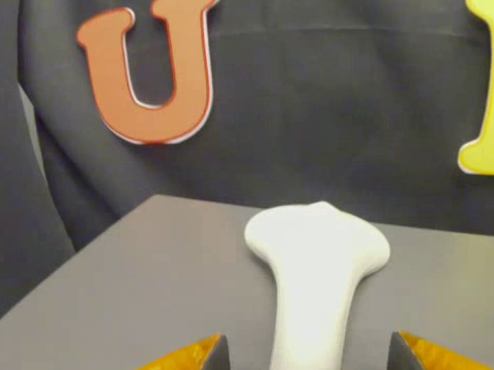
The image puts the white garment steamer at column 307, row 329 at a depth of one hundred fifty-one millimetres.
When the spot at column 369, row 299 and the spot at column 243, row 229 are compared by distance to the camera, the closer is the spot at column 369, row 299.
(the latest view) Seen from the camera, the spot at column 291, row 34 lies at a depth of four hundred twenty-six millimetres.
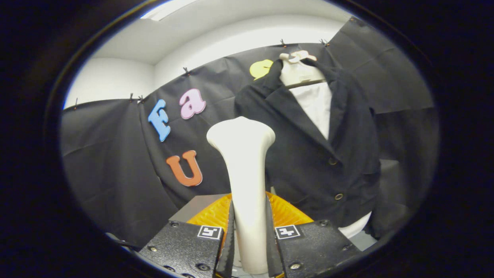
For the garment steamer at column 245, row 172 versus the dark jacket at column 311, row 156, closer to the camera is the garment steamer.
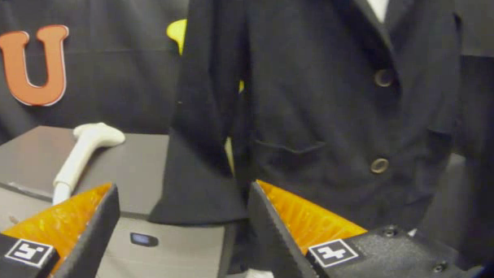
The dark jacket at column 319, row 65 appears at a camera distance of two hundred seventy-eight millimetres.
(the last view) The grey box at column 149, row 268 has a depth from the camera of three hundred eighty-seven millimetres.
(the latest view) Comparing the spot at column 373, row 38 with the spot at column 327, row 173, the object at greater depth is the spot at column 327, row 173.
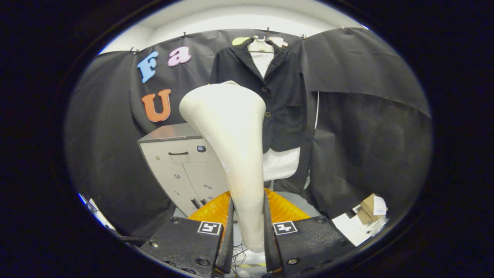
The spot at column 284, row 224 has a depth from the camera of sixty-two millimetres.
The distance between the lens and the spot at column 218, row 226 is sixty-one millimetres.
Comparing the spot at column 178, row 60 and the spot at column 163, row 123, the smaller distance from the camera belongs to the spot at column 178, row 60.
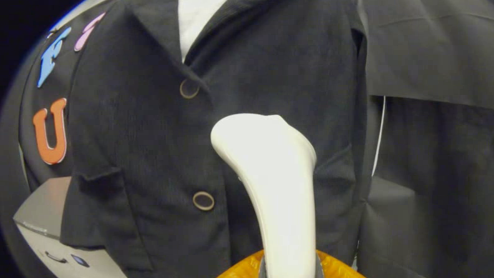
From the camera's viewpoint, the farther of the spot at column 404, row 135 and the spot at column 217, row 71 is the spot at column 404, row 135.
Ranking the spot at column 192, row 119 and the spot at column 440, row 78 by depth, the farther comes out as the spot at column 440, row 78.
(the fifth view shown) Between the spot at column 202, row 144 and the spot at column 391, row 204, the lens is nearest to the spot at column 202, row 144.
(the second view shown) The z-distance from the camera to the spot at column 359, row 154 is two hundred thirty-five millimetres.
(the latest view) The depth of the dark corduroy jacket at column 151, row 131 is two hundred five millimetres.
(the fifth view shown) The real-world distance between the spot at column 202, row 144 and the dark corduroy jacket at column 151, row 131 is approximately sixty-four millimetres.
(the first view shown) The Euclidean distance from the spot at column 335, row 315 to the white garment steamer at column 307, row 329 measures eighteen millimetres.
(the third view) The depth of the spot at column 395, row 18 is two hundred sixty-seven millimetres.
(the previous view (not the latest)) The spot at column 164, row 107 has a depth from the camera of six hundred twenty-eight millimetres.
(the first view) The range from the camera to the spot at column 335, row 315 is one hundred fifty-nine millimetres.
